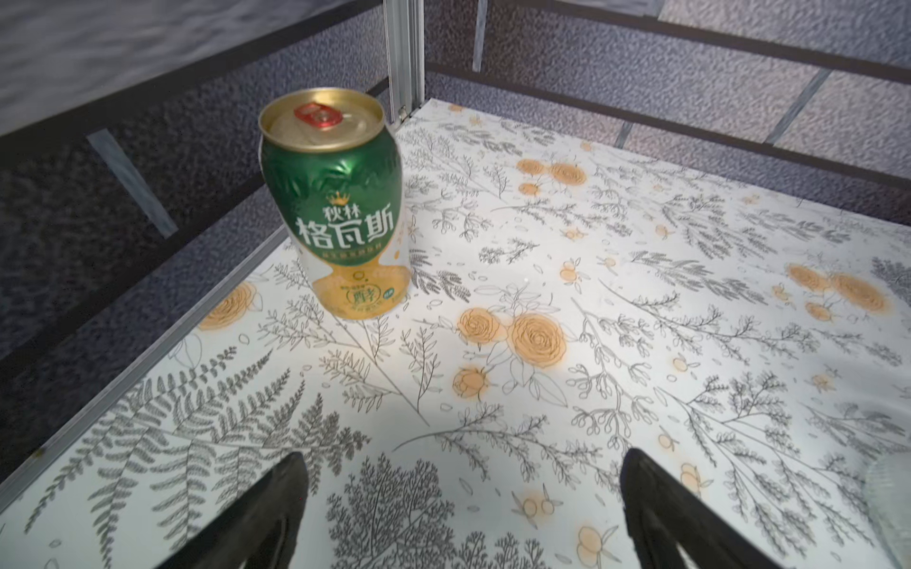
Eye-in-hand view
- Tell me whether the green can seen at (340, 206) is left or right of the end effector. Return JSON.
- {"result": "left"}
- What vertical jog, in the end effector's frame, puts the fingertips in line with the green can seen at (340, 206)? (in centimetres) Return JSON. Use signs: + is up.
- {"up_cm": 5.2}
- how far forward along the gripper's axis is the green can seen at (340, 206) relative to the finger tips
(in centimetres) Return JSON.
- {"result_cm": 7.7}
